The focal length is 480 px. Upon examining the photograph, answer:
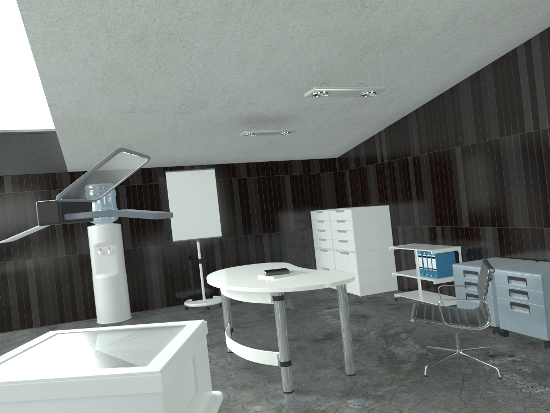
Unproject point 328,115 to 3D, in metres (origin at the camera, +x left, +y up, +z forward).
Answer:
(-0.63, 1.06, 5.57)

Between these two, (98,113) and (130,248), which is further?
(130,248)

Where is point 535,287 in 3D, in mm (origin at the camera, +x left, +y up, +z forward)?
(-2045, -635, 3743)

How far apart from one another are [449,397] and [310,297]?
3.62 metres

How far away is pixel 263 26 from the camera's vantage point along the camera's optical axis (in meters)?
3.41

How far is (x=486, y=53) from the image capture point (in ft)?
14.6

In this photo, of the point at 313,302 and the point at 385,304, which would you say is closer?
the point at 385,304

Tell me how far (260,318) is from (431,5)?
3746mm

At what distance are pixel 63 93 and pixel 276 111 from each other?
7.02ft

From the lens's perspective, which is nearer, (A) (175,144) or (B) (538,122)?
(B) (538,122)

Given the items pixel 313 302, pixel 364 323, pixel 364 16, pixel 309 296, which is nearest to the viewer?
pixel 364 16

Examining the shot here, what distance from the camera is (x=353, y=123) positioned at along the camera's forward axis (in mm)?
6001

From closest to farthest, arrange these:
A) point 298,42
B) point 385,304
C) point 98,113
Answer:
point 298,42 < point 98,113 < point 385,304

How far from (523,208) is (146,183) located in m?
4.70

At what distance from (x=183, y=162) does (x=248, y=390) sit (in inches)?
155

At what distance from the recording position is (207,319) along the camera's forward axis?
579 centimetres

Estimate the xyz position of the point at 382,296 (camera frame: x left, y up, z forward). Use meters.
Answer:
(-1.41, -1.17, 6.23)

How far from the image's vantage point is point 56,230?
625cm

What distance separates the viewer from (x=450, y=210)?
17.7 ft

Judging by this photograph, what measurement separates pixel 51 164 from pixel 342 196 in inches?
169

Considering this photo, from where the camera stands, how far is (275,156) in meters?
7.11

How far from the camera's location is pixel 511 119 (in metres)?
4.49

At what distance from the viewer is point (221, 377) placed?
3.75 meters
